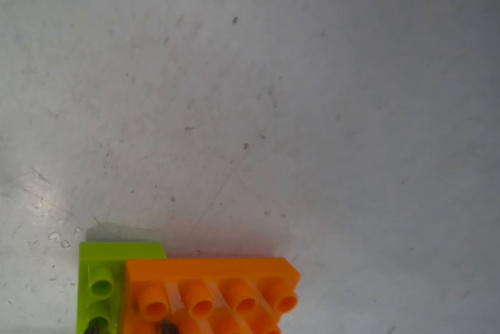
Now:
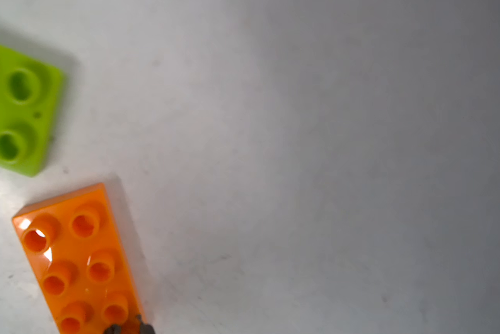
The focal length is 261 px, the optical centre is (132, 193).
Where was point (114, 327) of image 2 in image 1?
moved
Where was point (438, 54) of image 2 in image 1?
out of view
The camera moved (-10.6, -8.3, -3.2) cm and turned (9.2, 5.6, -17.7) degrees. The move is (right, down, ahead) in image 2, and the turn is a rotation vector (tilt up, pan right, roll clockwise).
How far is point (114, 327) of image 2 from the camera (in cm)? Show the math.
Same point in image 1: it moved, so can't triangulate
Depth by eye ≈ 8.9 cm
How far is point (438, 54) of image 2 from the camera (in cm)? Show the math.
Same point in image 1: out of view, so can't triangulate
Depth by eye ≈ 8.4 cm
